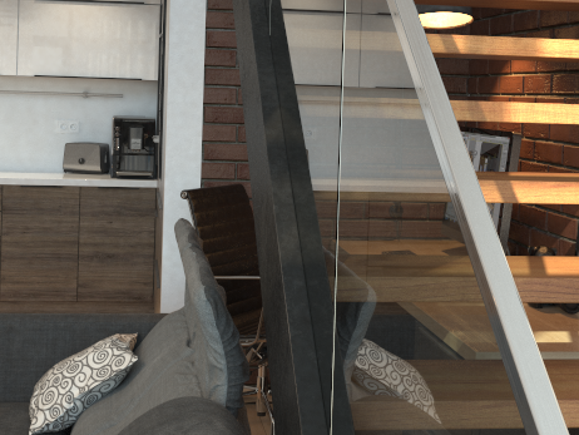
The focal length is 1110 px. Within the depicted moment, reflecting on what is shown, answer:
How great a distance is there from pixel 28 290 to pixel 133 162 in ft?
3.20

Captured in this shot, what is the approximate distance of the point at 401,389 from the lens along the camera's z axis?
4.47 feet

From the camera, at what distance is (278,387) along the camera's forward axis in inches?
84.9

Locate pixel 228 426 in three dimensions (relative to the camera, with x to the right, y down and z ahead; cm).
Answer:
(-12, 40, 220)

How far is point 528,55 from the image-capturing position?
2.95 m

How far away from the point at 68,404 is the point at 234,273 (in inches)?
59.9

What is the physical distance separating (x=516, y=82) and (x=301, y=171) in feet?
7.80

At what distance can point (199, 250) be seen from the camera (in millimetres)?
2898

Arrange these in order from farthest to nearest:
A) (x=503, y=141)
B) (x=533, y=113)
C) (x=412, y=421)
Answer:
(x=503, y=141), (x=533, y=113), (x=412, y=421)

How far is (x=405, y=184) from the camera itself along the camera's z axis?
135 centimetres

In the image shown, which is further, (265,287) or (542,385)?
(265,287)

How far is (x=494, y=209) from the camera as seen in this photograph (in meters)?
4.10

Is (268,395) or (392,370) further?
(268,395)

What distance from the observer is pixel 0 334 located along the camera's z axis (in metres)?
3.59

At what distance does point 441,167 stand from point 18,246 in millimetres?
5754

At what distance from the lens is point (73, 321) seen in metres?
3.62

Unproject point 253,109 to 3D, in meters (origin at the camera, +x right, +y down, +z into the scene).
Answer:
(-0.09, -0.26, 2.72)

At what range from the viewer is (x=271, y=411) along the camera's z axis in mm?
4432

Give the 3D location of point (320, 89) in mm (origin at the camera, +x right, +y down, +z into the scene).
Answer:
(56, -231, 1998)

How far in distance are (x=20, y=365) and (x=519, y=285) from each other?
1.93 m

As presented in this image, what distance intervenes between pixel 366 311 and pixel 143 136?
209 inches

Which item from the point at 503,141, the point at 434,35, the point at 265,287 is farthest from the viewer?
the point at 503,141

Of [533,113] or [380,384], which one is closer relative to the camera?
[380,384]
